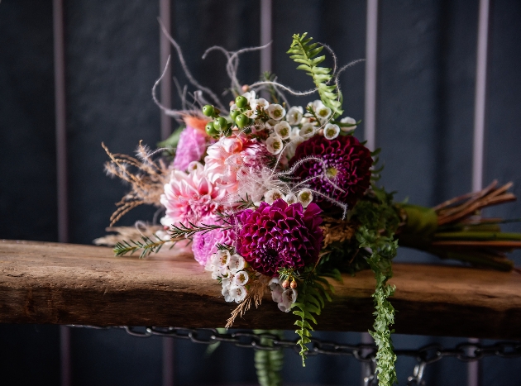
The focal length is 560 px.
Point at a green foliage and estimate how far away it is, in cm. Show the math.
Location: (309, 306)
Edge pixels: (302, 364), (313, 267)
Size in the image = √((313 - 302)² + (364 - 267)²) = 98 px
True size ≈ 9.8 cm
Distance from the camera = focal length · true size / size in the image = 560 · 9.8 / 98 = 56.0 cm
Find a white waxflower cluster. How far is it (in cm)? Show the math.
Location: (291, 122)
Edge pixels: (230, 111), (352, 129)
Size in the image = √((352 - 230)² + (129 - 111)²) = 123 px
True size ≈ 13.7 cm
Distance from the camera = focal length · true size / size in the image = 560 · 13.7 / 123 = 62.4 cm
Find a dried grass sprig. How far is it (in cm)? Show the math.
Location: (137, 178)
Edge pixels: (135, 207), (141, 141)
Size in the image = √((141 - 135)² + (207 - 141)²) = 66 px
True size ≈ 8.3 cm
Distance from the camera = focal length · true size / size in the image = 560 · 8.3 / 66 = 70.4 cm
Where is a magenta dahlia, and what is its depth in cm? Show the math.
Location: (279, 235)
Edge pixels: (237, 243), (321, 230)
Size in the image = √((321 - 237)² + (243 - 230)²) = 85 px
True size ≈ 8.1 cm
Distance from the camera = focal length · true size / size in the image = 560 · 8.1 / 85 = 53.4 cm
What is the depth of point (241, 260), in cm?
54.4
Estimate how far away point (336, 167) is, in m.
0.599
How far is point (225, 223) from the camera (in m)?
0.575
